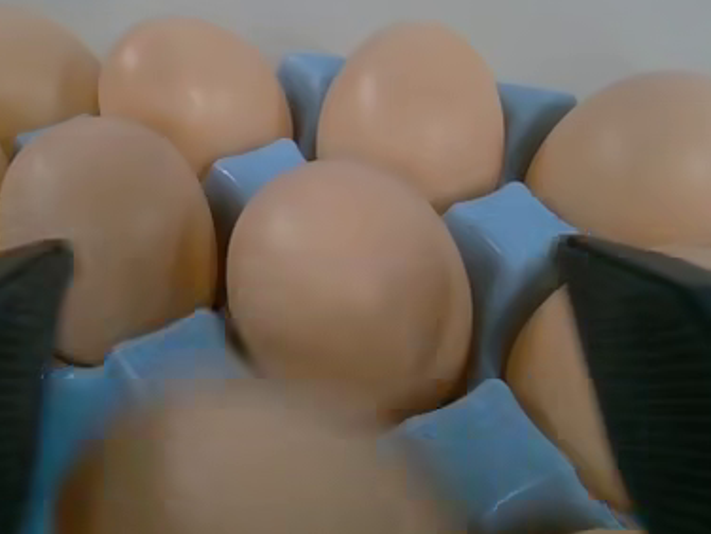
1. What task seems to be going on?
Picking up eggs from a tray
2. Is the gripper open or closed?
It's open
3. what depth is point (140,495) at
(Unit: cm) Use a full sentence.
From where the picture was taken, point (140,495) is about 7.8 centimeters away.
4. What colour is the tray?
The tray is blue.
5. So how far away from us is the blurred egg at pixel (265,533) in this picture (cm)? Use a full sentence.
Seen from the camera, the blurred egg at pixel (265,533) lies at a depth of 7.6 centimeters.
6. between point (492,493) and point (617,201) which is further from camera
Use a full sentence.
Of point (492,493) and point (617,201), the one sitting further away is point (617,201).
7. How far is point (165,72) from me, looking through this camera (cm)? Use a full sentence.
Point (165,72) sits 14.9 centimeters from the camera.
